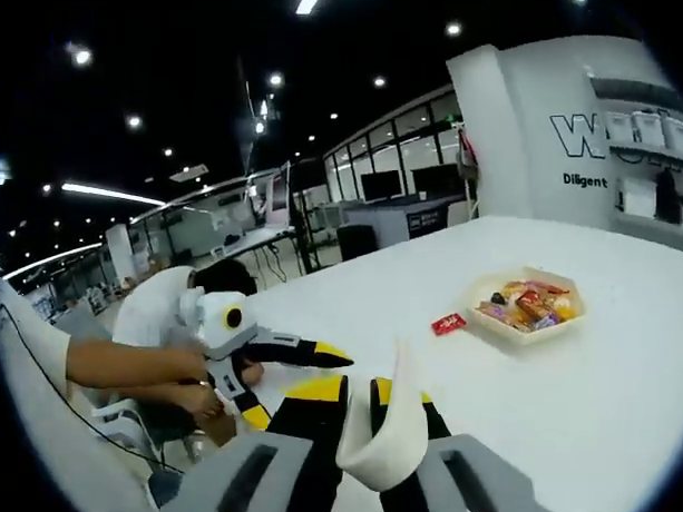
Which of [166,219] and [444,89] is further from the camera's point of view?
[166,219]

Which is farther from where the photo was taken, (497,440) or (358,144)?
(358,144)

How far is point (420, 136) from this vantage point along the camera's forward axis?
11.725 feet

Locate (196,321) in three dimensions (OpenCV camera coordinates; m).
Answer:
(-0.158, 0.068, 0.215)

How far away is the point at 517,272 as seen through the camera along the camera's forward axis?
1.154 ft

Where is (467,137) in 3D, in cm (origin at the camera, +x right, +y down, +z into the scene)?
(141.3, -139.1, 217.9)

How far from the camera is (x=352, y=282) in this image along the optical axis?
1.874 ft

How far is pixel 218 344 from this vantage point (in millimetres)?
217

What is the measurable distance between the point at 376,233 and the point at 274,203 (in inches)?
73.65

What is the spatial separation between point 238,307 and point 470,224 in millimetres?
983

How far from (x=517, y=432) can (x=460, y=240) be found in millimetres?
666

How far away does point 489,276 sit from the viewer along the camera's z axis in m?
0.366

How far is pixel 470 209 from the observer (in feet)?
7.855

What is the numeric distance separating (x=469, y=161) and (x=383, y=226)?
1.246 meters

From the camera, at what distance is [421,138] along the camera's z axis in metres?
3.580

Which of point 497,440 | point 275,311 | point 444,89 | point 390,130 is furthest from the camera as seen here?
point 390,130

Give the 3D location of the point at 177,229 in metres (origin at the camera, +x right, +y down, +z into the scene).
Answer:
(-3.733, -0.658, 4.421)

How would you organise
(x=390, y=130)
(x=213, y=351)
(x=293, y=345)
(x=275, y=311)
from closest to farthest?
(x=213, y=351) < (x=293, y=345) < (x=275, y=311) < (x=390, y=130)

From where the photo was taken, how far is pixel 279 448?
0.154 feet

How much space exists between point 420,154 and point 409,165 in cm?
34.4

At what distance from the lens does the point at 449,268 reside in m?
0.513

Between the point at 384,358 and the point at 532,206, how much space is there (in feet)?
8.258

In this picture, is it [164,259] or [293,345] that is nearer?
[293,345]
